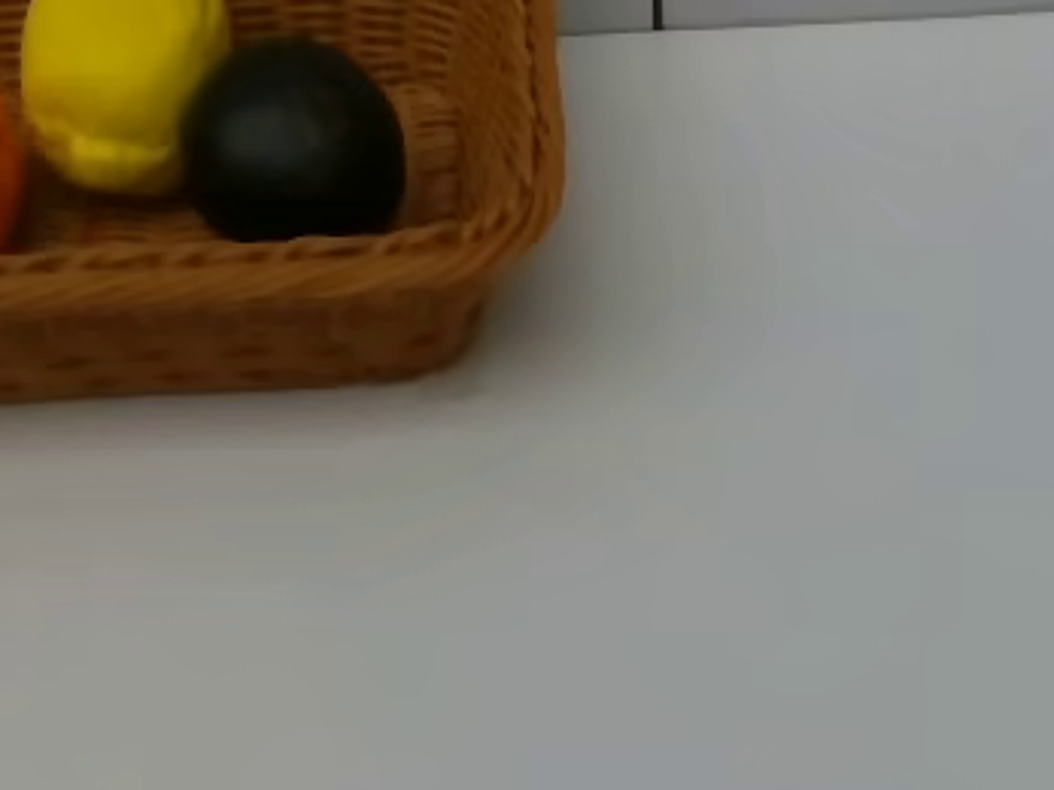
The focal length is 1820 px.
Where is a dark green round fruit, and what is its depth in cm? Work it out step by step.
Position in the image: (293, 138)
Edges: (186, 139), (402, 139)
Apparent span = 402 - 186 = 216 px
Actual span ≈ 6.0 cm
Depth = focal length · actual span / apparent span = 1820 · 6.0 / 216 = 50.6 cm
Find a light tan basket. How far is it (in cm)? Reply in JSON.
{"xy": [123, 308], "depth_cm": 46.9}
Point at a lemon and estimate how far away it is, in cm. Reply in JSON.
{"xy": [129, 59], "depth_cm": 52.9}
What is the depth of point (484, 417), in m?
0.525
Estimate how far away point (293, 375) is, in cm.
52.4
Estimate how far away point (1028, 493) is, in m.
0.503
